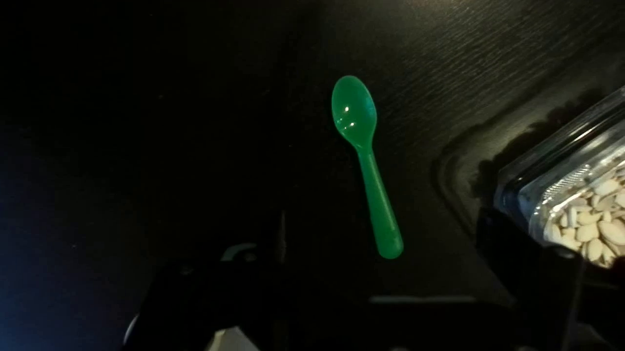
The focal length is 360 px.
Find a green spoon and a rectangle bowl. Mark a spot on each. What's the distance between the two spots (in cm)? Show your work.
Green spoon: at (374, 181), depth ~ 29.4 cm
Rectangle bowl: at (514, 194), depth ~ 27.8 cm
Difference across the image ~ 10.7 cm
Depth difference = 29.4 - 27.8 = 1.6 cm
Straight-line distance = sqrt(difference across the image**2 + depth difference**2) = sqrt(10.7**2 + 1.6**2) = 10.8 cm
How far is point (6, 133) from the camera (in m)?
0.291
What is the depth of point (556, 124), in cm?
28.3
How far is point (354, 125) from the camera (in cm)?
28.3
